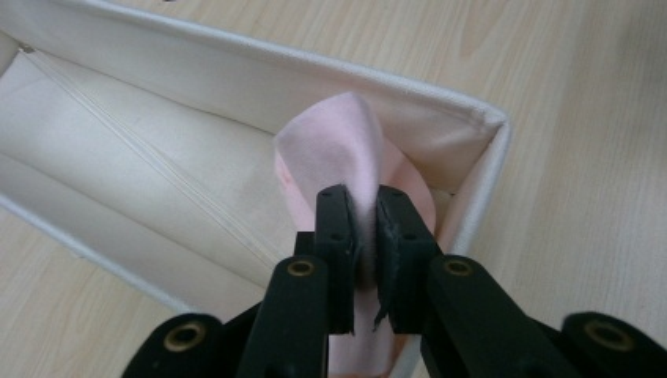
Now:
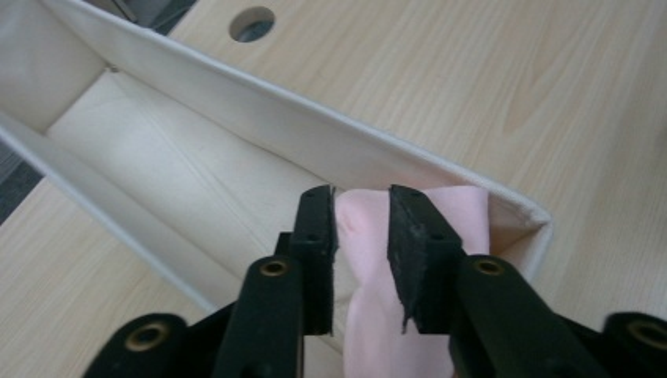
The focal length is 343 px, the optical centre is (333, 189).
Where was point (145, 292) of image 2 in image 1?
[100, 283]
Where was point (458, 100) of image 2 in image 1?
[409, 30]
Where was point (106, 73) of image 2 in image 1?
[20, 54]
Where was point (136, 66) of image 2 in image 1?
[46, 38]
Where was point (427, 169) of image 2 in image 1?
[366, 89]
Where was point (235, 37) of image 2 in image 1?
out of view
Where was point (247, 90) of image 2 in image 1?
[160, 35]
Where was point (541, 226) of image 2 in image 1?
[498, 128]
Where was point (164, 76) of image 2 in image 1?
[77, 43]
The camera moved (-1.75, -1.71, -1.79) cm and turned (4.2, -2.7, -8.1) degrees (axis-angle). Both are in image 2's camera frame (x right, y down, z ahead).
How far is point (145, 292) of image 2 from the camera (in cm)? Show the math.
Same point in image 1: (100, 283)
Lens distortion: small
Without the rotation = (100, 283) rotated by (-4.2, 2.7, 8.1) degrees = (106, 275)
Disparity in x = 106 - 145 = -39 px
Pixels from centre = 106 - 333 = -227 px
Depth = (focal length * move right - pixels from centre * move ahead) / disparity = (343 * (-1.75) - (-227) * (-1.79)) / (-39) = (-600.25 - 406.33) / (-39) = -1006.58 / (-39) = 25.8 cm
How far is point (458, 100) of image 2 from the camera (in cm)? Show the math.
Same point in image 1: (409, 30)
Lens distortion: small
Without the rotation = (409, 30) rotated by (-4.2, 2.7, 8.1) degrees = (443, 71)
Disparity in y = 71 - 100 = -29 px
Pixels from centre = 71 - 189 = -118 px
Depth = (focal length * move down - pixels from centre * move ahead) / disparity = (343 * (-1.71) - (-118) * (-1.79)) / (-29) = (-586.53 - 211.22) / (-29) = -797.75 / (-29) = 27.5 cm
